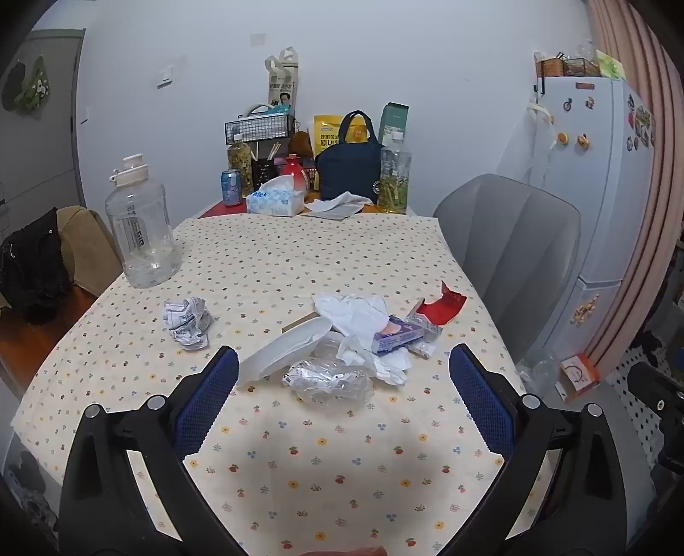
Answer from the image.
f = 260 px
Compare the depth of the surface at [141, 242] and the purple packet @ [396, 338]; which is closer to the camera? Answer in a sentence.
Comparing how far the surface at [141, 242] and the purple packet @ [396, 338] are from the camera, the nearer is the purple packet @ [396, 338].
Can you tell how far the surface at [478, 122] is from the camera? A rough figure will do. Answer in a sentence.
The distance from the camera to the surface at [478, 122] is 924 millimetres.
Straight-line distance, the navy bag @ [349, 171] to the crumpled paper ball @ [188, 320]? A rough figure will do. Answer in a sentence.
The distance separating the navy bag @ [349, 171] and the crumpled paper ball @ [188, 320] is roughly 627 millimetres.
Does the tissue box @ [276, 199] lie beyond 1000 millimetres of the camera? True or false?
false
need distance the white plastic lid @ [287, 348] to the surface at [141, 242]
A rough figure will do. Answer in a sentence.
The direct distance between the white plastic lid @ [287, 348] and the surface at [141, 242] works out to 347 millimetres.
